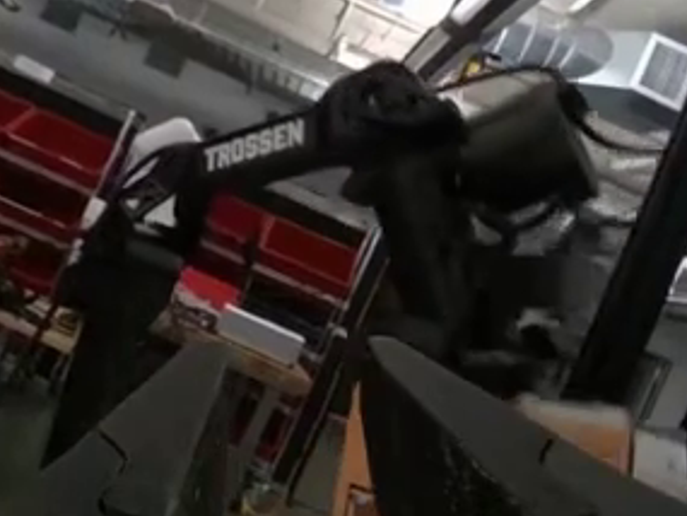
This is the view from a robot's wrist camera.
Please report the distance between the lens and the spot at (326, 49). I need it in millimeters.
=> Approximately 4593 millimeters.
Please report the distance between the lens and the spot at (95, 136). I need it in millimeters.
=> Approximately 4340 millimeters.
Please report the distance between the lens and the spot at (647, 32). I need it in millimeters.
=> Approximately 3698 millimeters.
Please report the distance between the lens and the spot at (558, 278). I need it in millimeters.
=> Approximately 485 millimeters.
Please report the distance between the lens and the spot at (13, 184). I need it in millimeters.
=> Approximately 4139 millimeters.
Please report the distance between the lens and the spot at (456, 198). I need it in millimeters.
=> Approximately 513 millimeters.
